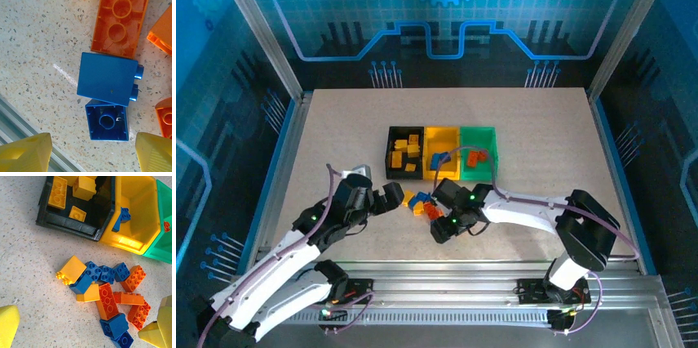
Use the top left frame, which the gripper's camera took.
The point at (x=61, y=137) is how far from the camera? I'd estimate 0.158 m.
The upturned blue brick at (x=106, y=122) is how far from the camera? I'd estimate 0.116 m.
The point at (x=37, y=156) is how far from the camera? I'd estimate 0.071 m.
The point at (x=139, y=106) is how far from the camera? I'd estimate 0.123 m.
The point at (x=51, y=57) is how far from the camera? I'd estimate 0.142 m.
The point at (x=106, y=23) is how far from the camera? I'd estimate 0.099 m.
